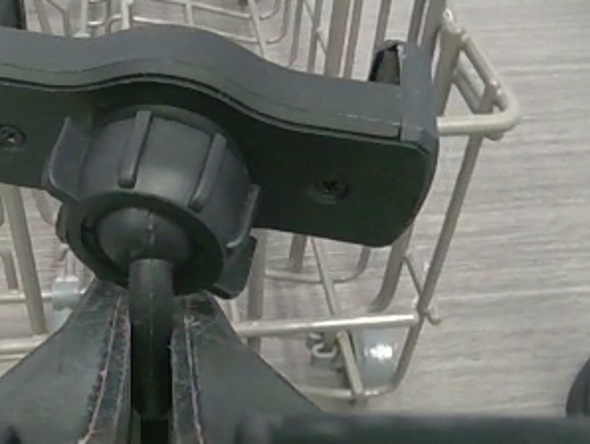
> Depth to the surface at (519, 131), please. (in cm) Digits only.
46.2
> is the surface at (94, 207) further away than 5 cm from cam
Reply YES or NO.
YES
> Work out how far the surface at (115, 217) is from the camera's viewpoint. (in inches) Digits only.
4.3
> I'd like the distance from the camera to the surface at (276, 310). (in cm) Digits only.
34.4
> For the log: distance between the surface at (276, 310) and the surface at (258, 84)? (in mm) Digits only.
239
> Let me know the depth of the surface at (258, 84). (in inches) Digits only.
4.4
